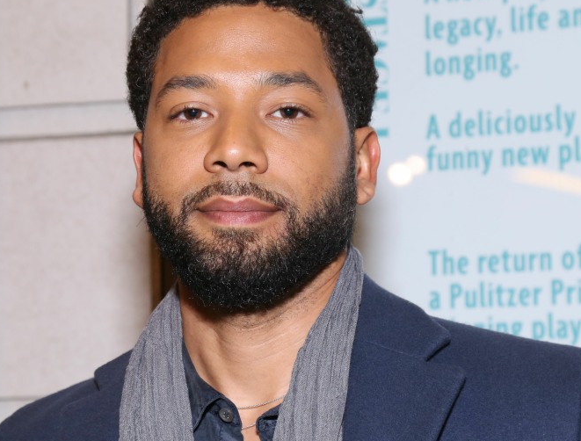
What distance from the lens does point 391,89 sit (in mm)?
3158

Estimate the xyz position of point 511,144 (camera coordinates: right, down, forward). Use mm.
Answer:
(635, -219, 3058)

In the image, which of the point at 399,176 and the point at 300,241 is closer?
the point at 300,241

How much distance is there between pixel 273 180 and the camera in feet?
6.96

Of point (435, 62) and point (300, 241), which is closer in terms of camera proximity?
point (300, 241)

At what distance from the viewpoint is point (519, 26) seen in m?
3.09

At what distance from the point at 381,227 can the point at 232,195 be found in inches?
43.0

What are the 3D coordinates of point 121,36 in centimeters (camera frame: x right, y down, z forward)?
(-51, -56, 324)

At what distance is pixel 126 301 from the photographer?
3181mm

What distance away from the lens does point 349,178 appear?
2.29 metres

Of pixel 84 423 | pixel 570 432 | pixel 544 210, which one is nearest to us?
pixel 570 432

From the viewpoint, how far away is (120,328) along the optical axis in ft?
10.4

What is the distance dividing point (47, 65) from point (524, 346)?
71.3 inches

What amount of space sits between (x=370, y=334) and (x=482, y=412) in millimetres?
293

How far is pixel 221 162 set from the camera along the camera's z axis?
2.10m

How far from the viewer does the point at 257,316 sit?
2.23 meters

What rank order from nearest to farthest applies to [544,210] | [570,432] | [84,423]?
[570,432], [84,423], [544,210]

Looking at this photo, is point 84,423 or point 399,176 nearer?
point 84,423

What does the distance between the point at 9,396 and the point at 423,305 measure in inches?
50.8

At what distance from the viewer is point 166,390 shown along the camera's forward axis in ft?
7.48

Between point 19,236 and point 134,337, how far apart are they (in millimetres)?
482

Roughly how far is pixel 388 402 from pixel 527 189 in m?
1.17

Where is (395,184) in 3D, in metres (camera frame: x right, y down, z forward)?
(0.31, -0.10, 3.13)
